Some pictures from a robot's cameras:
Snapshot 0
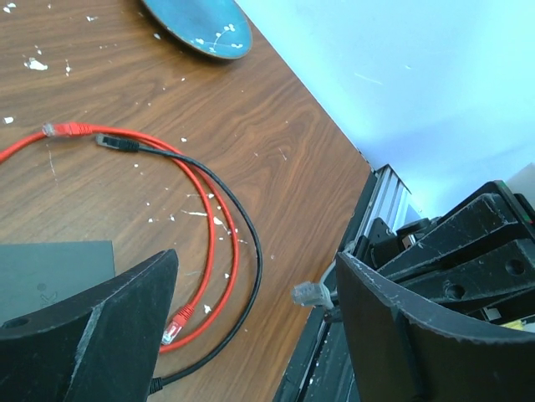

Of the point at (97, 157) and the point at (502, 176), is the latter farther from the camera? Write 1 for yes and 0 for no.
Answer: 1
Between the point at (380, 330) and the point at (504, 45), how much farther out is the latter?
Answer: approx. 482 mm
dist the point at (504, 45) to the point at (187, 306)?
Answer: approx. 672 mm
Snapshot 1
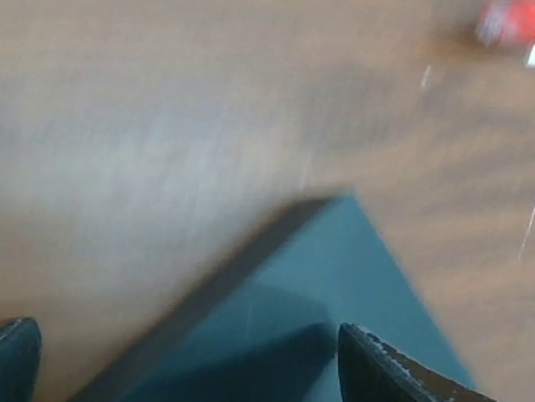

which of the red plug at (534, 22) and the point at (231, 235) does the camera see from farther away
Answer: the red plug at (534, 22)
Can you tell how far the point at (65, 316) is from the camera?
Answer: approx. 149 mm
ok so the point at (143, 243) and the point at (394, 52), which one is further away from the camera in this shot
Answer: the point at (394, 52)
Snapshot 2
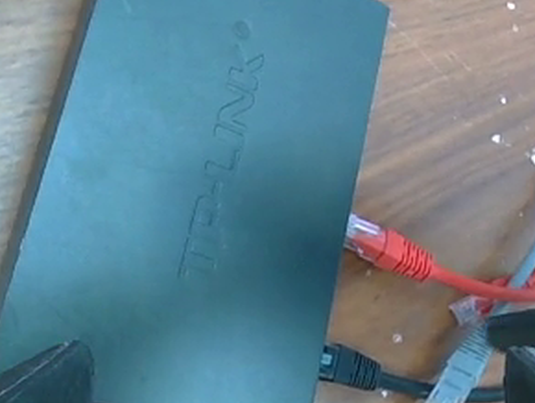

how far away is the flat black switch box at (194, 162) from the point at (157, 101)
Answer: approx. 21 mm
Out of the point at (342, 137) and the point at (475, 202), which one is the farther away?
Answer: the point at (475, 202)
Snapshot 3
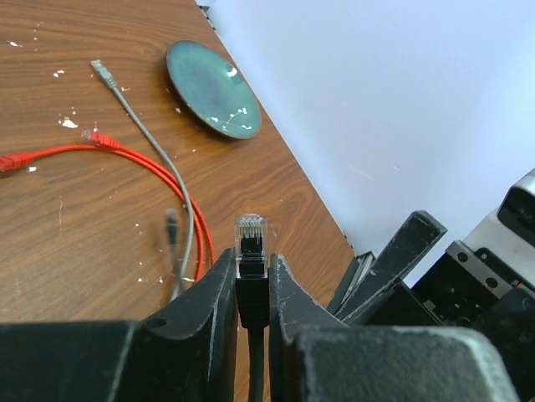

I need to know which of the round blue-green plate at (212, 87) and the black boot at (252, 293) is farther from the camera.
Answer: the round blue-green plate
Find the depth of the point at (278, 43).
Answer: approx. 763 mm
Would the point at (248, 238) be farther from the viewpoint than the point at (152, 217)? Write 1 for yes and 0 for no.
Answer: 0
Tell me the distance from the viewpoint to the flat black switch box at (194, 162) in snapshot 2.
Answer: approx. 222 mm
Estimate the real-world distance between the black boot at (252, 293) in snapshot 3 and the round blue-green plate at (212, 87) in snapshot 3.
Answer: approx. 574 mm
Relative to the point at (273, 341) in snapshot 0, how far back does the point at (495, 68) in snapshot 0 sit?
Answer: approx. 203 mm
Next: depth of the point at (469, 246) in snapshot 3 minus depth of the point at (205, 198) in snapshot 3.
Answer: approx. -294 mm
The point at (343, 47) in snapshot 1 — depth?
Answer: approx. 192 mm
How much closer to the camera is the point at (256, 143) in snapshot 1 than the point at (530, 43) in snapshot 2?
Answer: 163 mm
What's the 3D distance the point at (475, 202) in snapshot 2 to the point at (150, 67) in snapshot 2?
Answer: approx. 159 mm
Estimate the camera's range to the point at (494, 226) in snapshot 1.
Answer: approx. 217 mm
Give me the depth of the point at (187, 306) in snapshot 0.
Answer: approx. 332 mm
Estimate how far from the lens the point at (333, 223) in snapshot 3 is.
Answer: approx. 765 mm
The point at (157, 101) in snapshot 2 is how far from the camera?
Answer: approx. 219 mm
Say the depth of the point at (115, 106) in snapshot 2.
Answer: approx. 212 mm
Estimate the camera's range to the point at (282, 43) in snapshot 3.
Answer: approx. 759 mm
